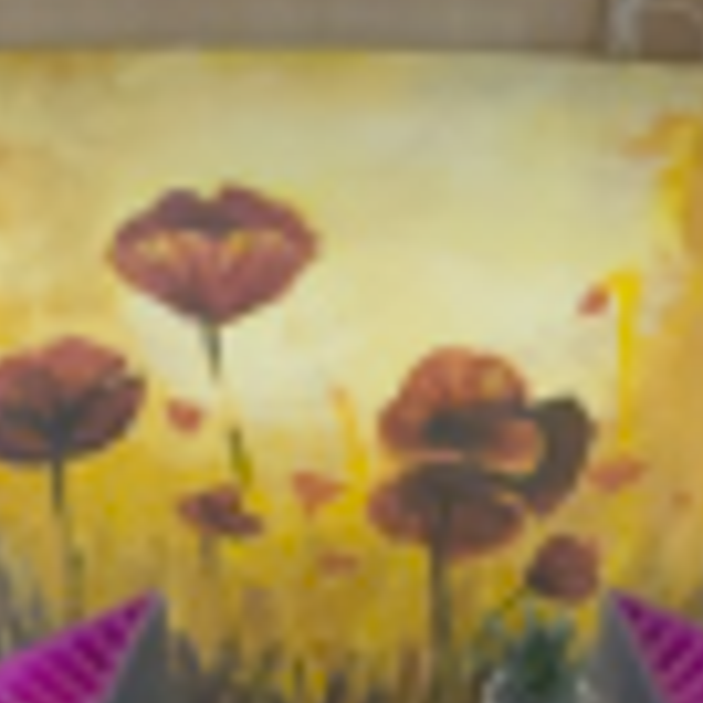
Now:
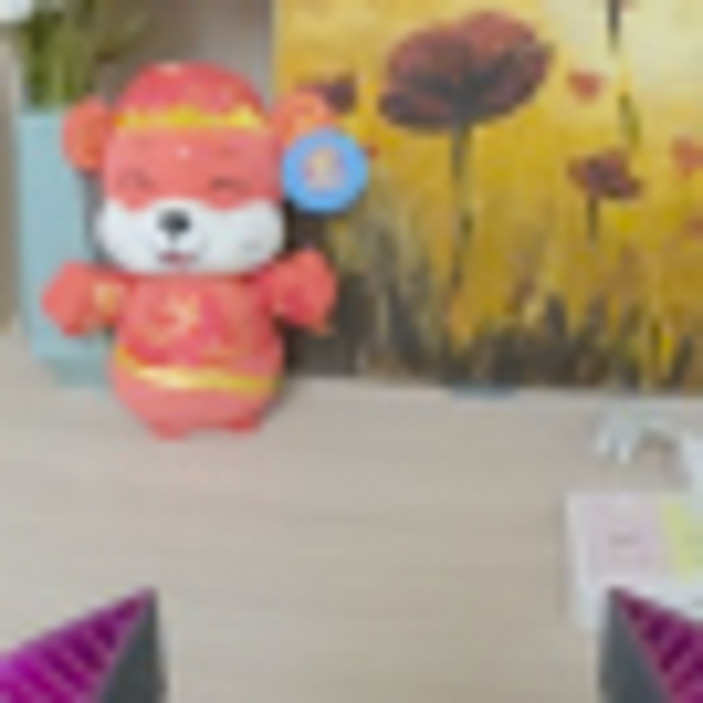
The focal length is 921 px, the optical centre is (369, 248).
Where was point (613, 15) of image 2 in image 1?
[211, 337]
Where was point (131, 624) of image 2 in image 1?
on the gripper
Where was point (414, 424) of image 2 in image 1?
out of view
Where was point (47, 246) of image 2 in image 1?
out of view
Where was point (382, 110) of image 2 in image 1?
out of view
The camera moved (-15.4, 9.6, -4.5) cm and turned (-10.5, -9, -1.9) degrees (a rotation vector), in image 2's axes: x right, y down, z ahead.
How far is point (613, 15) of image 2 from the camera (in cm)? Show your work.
Match in image 1: (211, 337)
Lens distortion: too large to triangulate
Estimated depth ~ 52.8 cm
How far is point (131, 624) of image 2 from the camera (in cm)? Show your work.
Match in image 1: it moves with the camera, so can't triangulate
Estimated depth ~ 13.8 cm
